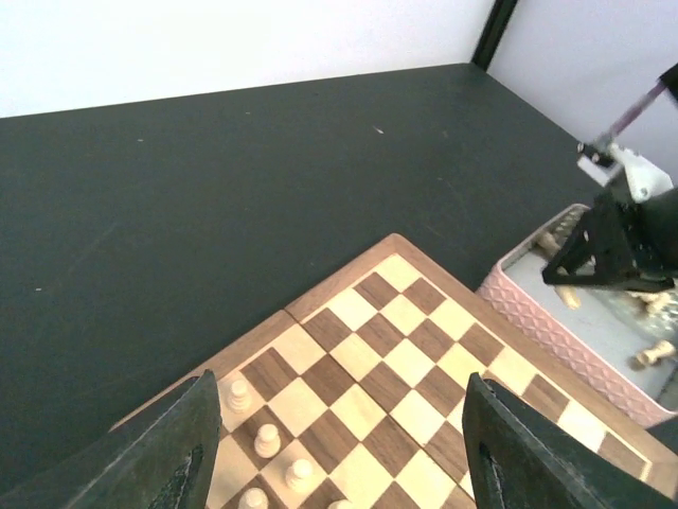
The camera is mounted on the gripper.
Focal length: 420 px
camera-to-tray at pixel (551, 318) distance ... 33.7cm
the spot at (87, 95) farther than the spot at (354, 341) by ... 19.6cm
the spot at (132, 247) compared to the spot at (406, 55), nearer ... The spot at (132, 247)
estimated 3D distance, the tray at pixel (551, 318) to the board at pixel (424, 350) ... 10.9cm
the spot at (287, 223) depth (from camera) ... 42.5cm
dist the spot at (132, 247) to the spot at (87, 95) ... 27.5cm
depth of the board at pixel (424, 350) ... 32.7cm
